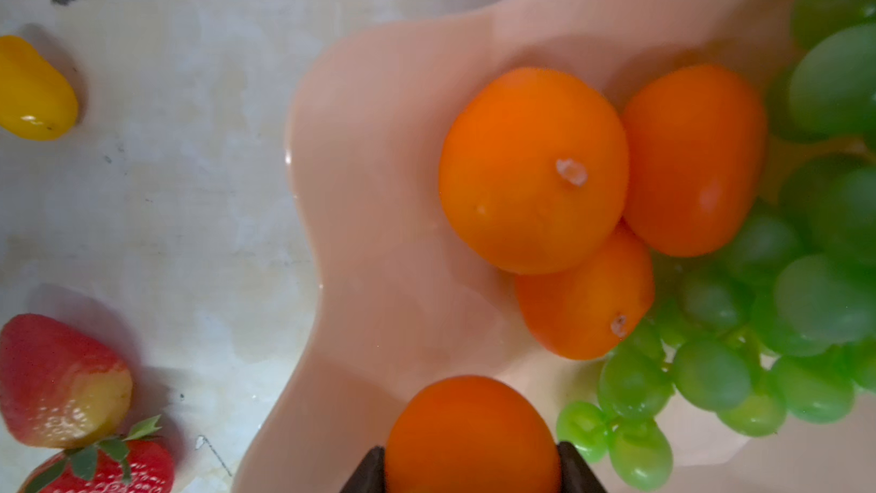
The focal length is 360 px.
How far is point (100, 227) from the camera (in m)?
0.157
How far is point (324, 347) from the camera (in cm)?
10.0
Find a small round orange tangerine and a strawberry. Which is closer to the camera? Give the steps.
Small round orange tangerine: at (533, 171), depth ~ 7.8 cm
Strawberry: at (63, 379), depth ~ 14.1 cm
Compare the depths: 7.8 < 14.1
Closer to the camera: small round orange tangerine
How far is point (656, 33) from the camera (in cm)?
8.8
